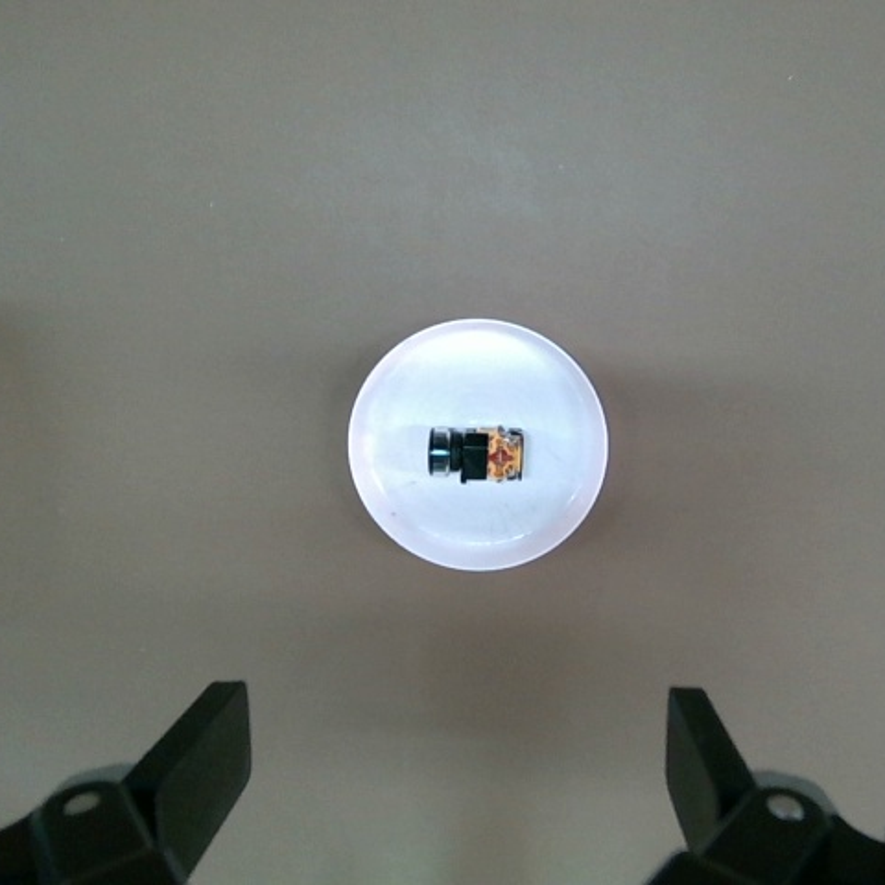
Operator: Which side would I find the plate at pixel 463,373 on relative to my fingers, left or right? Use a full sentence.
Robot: In the photo, the plate at pixel 463,373 is found to the left of the gripper.
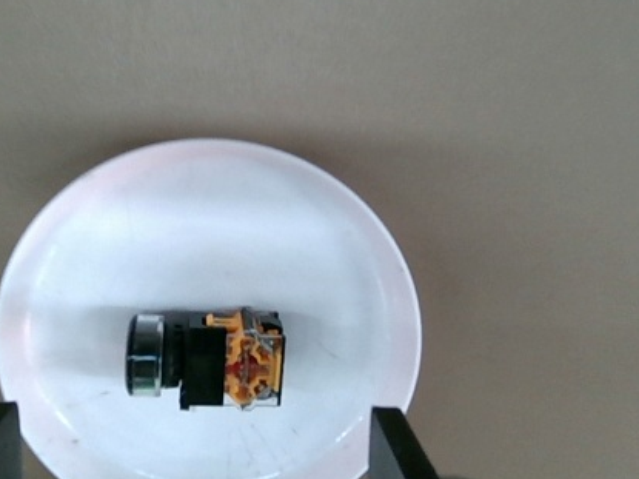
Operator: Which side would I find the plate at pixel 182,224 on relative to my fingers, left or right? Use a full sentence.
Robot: In the photo, the plate at pixel 182,224 is found to the left of the gripper.
